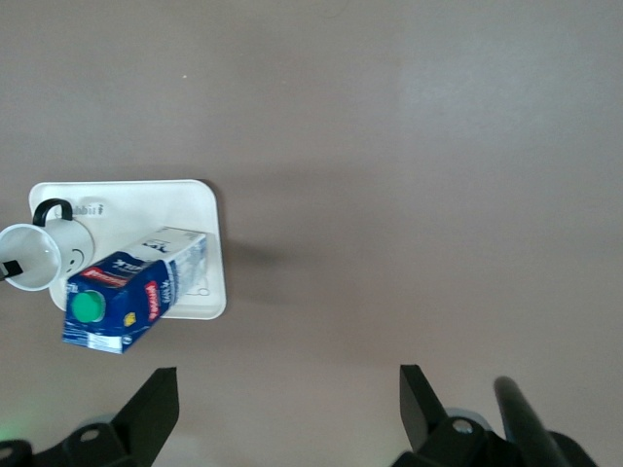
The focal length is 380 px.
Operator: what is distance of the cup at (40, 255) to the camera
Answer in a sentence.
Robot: Its depth is about 56.3 cm.
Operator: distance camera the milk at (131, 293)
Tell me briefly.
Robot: 39.7 cm, roughly.
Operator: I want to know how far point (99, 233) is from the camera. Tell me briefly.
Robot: Somewhere near 59.1 cm.
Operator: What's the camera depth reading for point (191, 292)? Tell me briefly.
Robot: About 59.5 cm from the camera.
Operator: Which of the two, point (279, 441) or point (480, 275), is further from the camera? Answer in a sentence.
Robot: Point (279, 441) sits farther back.
